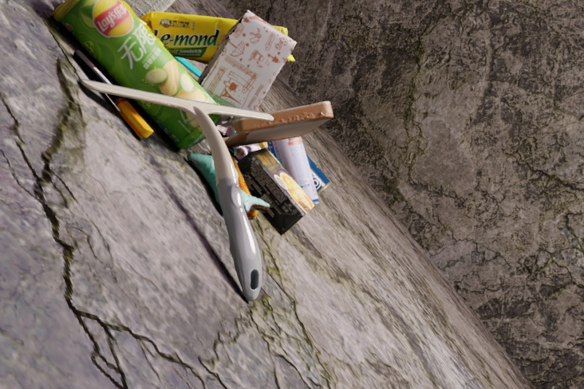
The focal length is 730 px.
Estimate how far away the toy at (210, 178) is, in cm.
84.2
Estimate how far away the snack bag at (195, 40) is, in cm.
114.4
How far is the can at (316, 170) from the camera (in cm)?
118.4
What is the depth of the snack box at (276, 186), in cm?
103.6
